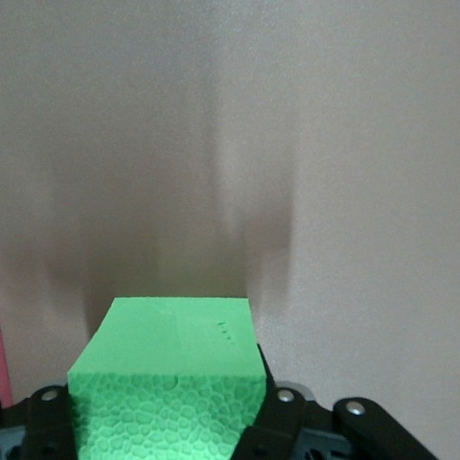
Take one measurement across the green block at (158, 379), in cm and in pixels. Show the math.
Physical span ≈ 5.7 cm
Edge pixels: (68, 379), (264, 379)
Span in the image = 264 - 68 = 196 px
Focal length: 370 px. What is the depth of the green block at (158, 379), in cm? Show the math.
Depth = focal length × physical span / span in the image = 370 × 5.7 / 196 = 10.8 cm
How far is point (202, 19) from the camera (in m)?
0.14
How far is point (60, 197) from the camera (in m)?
0.15
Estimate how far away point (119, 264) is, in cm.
16.1
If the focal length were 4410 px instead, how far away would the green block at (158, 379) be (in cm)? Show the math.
Depth = focal length × physical span / span in the image = 4410 × 5.7 / 196 = 128.2 cm
